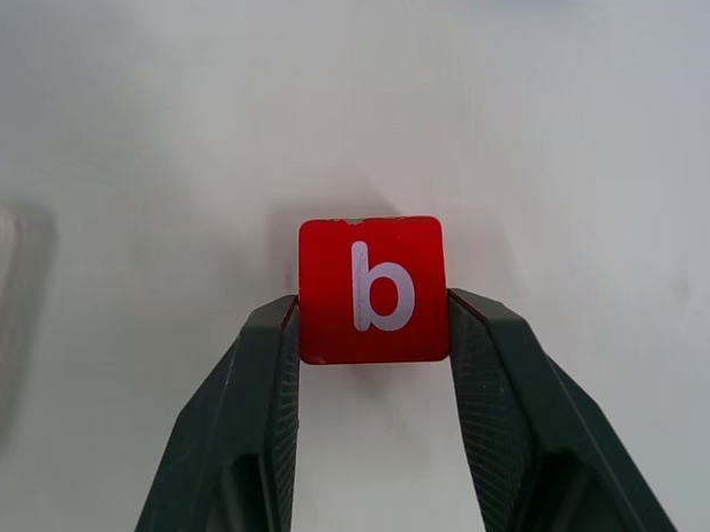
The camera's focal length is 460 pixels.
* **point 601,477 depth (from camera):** 5.8 centimeters.
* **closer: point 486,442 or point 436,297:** Point 486,442.
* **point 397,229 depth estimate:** 10.0 centimeters.
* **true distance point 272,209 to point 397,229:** 3.7 centimeters.
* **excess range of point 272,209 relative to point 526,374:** 5.3 centimeters.
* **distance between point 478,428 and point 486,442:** 0.4 centimeters.
